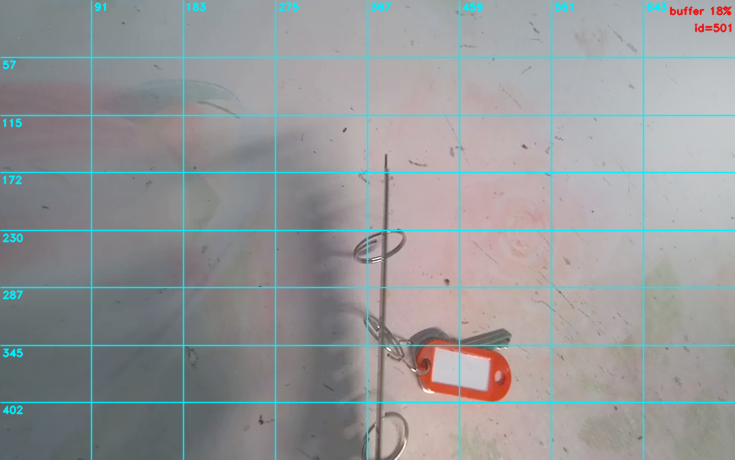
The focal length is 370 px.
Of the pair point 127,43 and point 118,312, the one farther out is point 127,43.
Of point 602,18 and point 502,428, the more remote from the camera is point 602,18.
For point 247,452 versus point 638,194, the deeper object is point 638,194.
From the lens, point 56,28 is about 0.176 m away.
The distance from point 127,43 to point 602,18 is 0.296 m.
